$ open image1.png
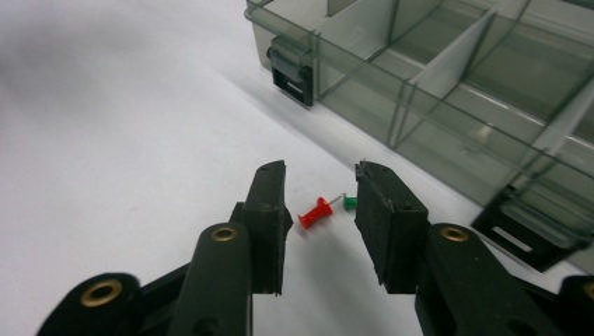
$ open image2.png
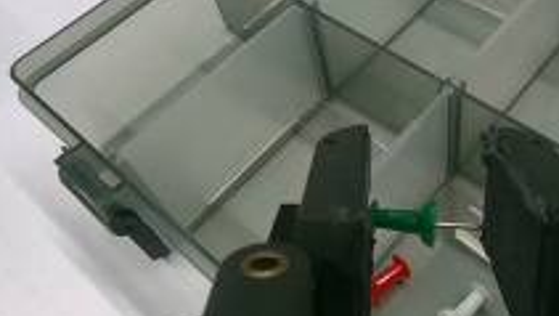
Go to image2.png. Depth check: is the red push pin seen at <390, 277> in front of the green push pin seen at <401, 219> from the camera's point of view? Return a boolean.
False
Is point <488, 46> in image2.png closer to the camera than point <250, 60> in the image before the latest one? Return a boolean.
True
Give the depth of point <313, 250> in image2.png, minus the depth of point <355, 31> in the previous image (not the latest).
-90 millimeters
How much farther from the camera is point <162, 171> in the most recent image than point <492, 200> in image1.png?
45 millimeters
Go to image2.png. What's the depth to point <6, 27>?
242 millimeters
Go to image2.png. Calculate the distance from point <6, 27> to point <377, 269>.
178 millimeters
